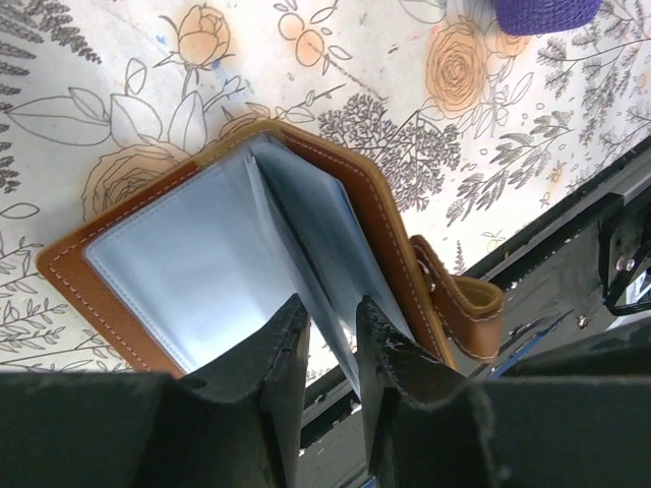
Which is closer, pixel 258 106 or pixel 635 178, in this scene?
pixel 258 106

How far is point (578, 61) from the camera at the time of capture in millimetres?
244

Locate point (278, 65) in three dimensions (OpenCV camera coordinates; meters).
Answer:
(-0.017, -0.064, 0.157)

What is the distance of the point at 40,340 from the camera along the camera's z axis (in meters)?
0.14

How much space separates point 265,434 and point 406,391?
0.02m

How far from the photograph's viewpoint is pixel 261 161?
147mm

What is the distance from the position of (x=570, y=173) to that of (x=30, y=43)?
0.923 ft

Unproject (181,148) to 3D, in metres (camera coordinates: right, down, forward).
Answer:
(-0.048, -0.032, 0.149)

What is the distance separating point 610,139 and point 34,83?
12.56 inches

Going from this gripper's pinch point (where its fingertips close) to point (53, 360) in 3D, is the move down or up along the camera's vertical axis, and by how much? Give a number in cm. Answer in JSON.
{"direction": "down", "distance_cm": 1.9}

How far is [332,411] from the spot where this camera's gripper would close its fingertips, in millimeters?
104

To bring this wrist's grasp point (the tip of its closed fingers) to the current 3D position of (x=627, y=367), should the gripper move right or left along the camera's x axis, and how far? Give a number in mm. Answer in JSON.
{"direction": "right", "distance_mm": 54}

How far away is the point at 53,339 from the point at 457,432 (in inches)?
5.87

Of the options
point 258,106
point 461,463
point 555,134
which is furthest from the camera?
point 555,134

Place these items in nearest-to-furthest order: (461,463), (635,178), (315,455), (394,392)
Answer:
1. (461,463)
2. (394,392)
3. (315,455)
4. (635,178)

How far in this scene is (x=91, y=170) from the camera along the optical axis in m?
0.14

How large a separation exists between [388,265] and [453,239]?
4.39 inches

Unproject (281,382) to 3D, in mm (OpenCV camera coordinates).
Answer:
(-8, 25, 78)

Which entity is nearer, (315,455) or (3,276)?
(3,276)

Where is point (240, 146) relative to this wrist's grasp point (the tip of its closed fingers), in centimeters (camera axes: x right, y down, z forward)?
(-3.1, -5.3, 0.1)

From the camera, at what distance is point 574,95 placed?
0.25 metres

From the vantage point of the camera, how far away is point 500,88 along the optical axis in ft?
0.72

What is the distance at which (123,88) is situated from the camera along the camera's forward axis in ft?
0.44

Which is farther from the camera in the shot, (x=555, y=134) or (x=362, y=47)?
(x=555, y=134)

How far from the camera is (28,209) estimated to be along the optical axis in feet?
0.43

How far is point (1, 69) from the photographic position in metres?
0.12

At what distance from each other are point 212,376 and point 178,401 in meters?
0.04
